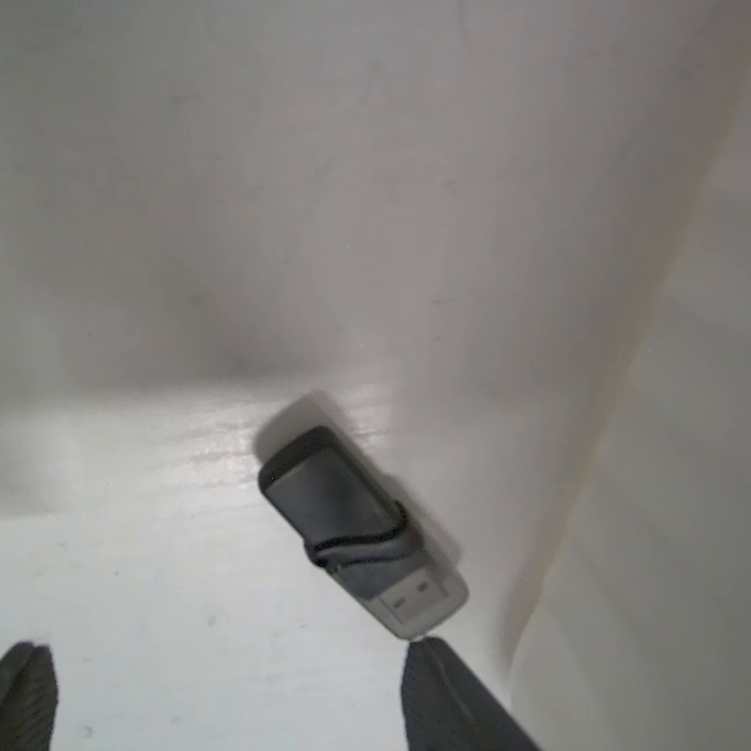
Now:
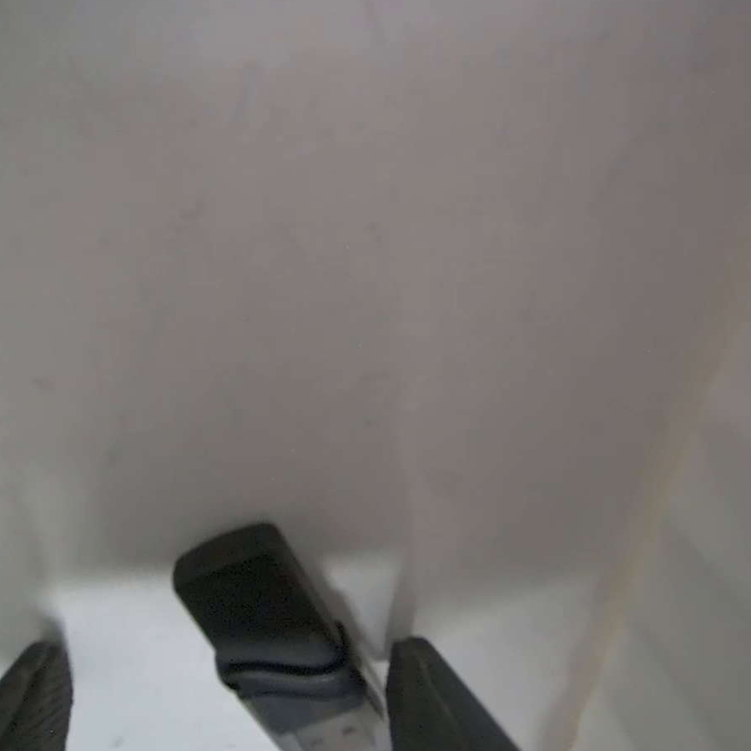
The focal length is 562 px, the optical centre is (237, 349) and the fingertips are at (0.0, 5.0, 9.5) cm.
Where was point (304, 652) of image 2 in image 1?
[372, 524]
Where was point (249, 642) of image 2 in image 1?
[328, 523]
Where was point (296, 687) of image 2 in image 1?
[373, 554]
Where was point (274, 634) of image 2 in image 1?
[347, 513]
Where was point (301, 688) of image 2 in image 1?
[377, 554]
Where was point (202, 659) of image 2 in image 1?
[290, 542]
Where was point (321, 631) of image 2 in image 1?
[382, 505]
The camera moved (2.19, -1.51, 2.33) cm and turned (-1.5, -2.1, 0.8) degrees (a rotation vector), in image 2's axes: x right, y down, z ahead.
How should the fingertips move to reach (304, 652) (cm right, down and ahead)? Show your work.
Match in image 1: (372, 524)
Lens distortion: small
Without the rotation = (372, 524) rotated by (1.5, 2.1, -0.8) degrees = (395, 508)
Disparity in y = 508 - 652 = -144 px
Pixels from centre = 508 - 349 = 159 px
Depth = (focal length × move down - pixels from centre × move ahead) / disparity = (562 × (-1.51) - 159 × 2.33) / (-144) = (-848.62 - 370.47) / (-144) = -1219.09 / (-144) = 8.5 cm
Right of the camera ≈ 1.0 cm
Down from the camera ≈ 4.3 cm
Offset = (right, down, depth) - fingertips = (1.0, 4.3, 8.5) - (0.0, 5.0, 9.5) = (1.0, -0.7, -1.0) cm
If I closed now, would that point be between the fingertips? maybe
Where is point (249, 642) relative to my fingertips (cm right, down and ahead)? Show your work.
Match in image 1: (328, 523)
Lens distortion: small
Without the rotation = (328, 523) rotated by (1.5, 2.1, -0.8) degrees = (351, 507)
Disparity in y = 507 - 642 = -135 px
Pixels from centre = 507 - 349 = 158 px
Depth = (focal length × move down - pixels from centre × move ahead) / disparity = (562 × (-1.51) - 158 × 2.33) / (-135) = (-848.62 - 368.14) / (-135) = -1216.76 / (-135) = 9.0 cm
Right of the camera ≈ 0.2 cm
Down from the camera ≈ 4.4 cm
Offset = (right, down, depth) - fingertips = (0.2, 4.4, 9.0) - (0.0, 5.0, 9.5) = (0.2, -0.6, -0.5) cm
If I closed now, would that point be between the fingertips? yes
